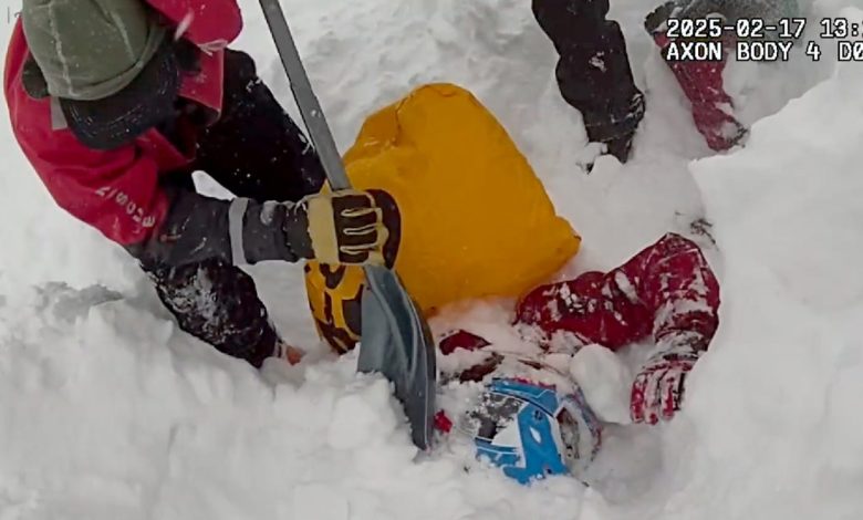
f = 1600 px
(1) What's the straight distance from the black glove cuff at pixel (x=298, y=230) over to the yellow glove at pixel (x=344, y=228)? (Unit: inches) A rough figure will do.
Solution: 3in
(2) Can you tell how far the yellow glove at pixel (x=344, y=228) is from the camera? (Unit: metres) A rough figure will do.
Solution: 2.71m
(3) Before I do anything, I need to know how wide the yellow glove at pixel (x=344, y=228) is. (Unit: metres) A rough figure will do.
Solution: 0.13m
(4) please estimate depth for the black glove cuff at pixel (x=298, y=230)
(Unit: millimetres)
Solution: 2740mm
